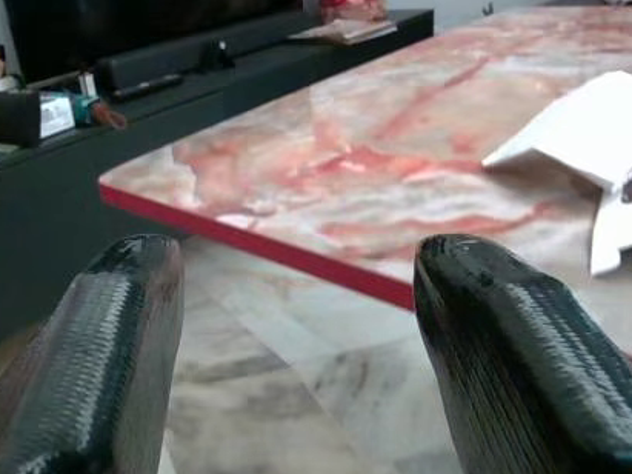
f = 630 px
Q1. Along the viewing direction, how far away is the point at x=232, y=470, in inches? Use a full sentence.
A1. From the lens, the point at x=232, y=470 is about 45.6 inches away.

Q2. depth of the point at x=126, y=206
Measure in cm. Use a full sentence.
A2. The point at x=126, y=206 sits 49.3 centimeters from the camera.

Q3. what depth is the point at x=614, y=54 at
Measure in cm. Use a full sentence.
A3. Looking through the camera, the point at x=614, y=54 is about 74.3 centimeters away.

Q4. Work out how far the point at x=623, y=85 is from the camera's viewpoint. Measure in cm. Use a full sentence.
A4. The range from the camera to the point at x=623, y=85 is 43.2 centimeters.

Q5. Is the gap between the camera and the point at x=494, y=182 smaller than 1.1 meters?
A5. Yes.

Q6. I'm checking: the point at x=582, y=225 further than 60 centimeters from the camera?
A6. No.

